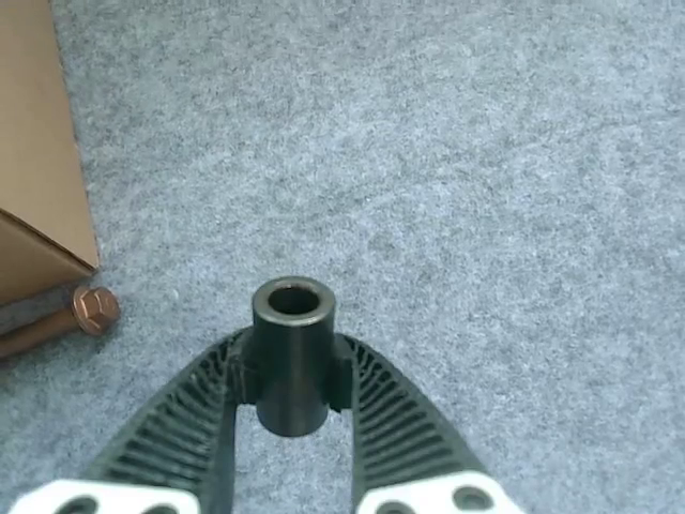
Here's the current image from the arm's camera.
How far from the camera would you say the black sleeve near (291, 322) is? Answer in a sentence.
The black sleeve near (291, 322) sits 105 mm from the camera.
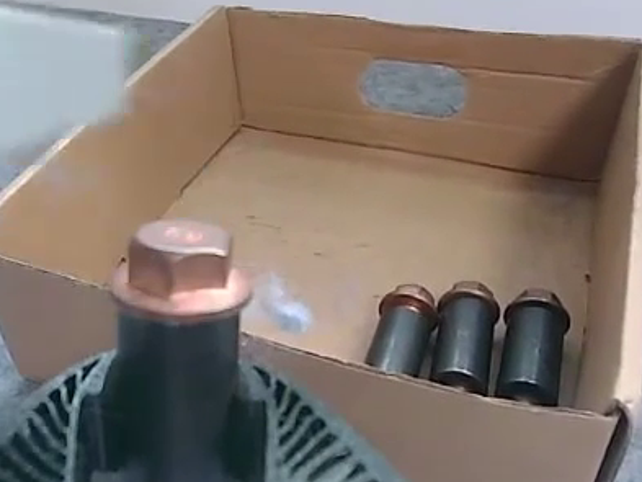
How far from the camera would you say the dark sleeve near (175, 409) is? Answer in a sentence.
The dark sleeve near (175, 409) sits 109 mm from the camera.
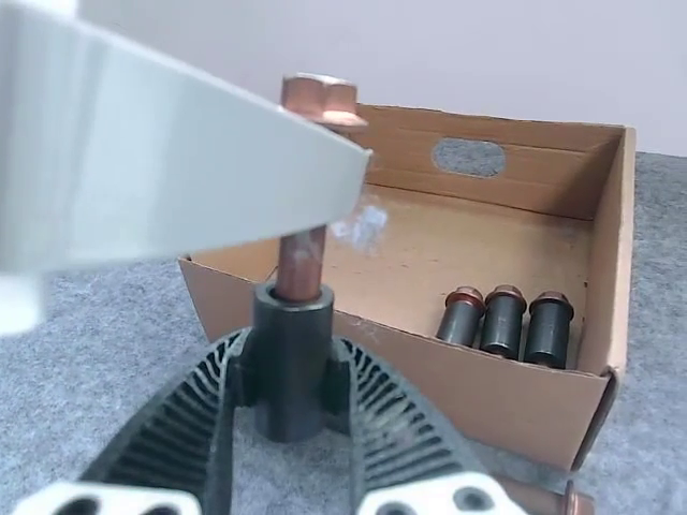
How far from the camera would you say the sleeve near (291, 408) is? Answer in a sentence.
The sleeve near (291, 408) sits 114 mm from the camera.
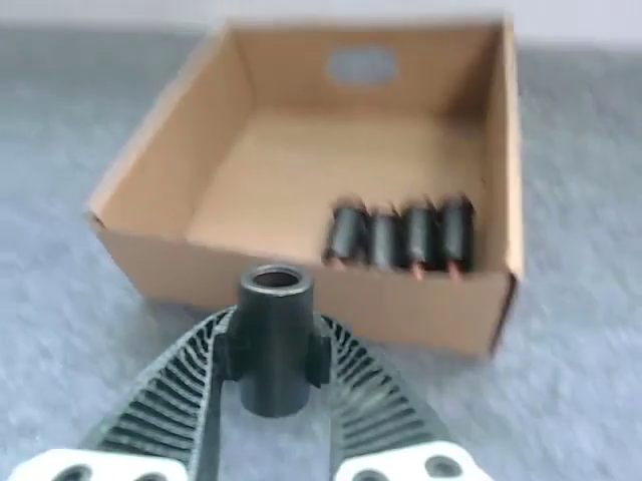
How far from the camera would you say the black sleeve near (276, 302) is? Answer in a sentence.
The black sleeve near (276, 302) sits 106 mm from the camera.
